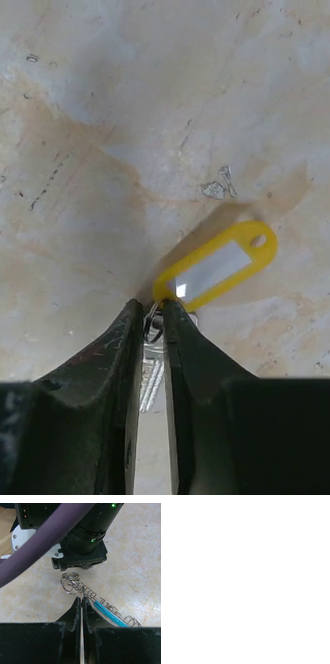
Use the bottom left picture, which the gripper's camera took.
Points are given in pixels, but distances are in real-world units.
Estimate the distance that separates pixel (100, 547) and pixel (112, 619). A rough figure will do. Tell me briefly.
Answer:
Just about 14cm.
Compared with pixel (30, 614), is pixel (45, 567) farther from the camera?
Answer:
yep
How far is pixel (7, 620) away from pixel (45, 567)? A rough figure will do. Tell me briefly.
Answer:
Somewhere around 16cm.
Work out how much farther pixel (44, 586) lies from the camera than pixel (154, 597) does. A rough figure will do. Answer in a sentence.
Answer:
Pixel (44, 586) sits 5cm further back.
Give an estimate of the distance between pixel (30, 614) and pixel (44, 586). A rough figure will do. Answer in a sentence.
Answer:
That's roughly 7cm.
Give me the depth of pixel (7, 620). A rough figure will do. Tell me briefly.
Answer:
Approximately 31cm.
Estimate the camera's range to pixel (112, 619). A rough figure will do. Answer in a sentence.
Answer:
It's about 26cm away.
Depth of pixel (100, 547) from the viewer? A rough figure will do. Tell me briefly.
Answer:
Depth: 24cm.
